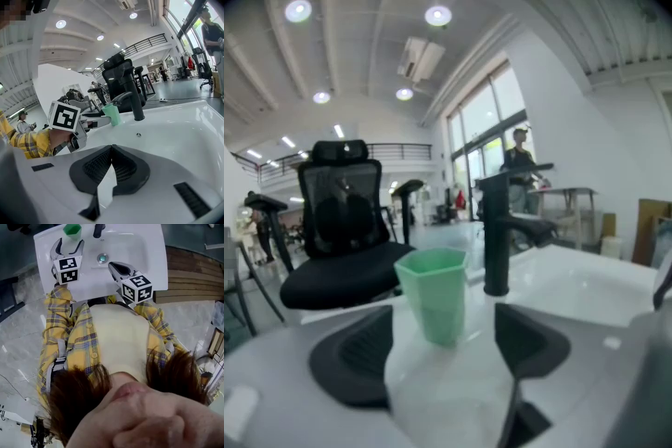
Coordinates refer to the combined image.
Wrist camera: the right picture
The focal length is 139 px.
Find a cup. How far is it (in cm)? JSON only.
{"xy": [435, 295], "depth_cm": 10.9}
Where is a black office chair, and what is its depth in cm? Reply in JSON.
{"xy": [345, 251], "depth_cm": 65.8}
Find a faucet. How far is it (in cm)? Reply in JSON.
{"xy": [497, 236], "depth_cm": 17.7}
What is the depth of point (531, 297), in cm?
18.1
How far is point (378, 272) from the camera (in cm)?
39.7
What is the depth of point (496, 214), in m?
0.172
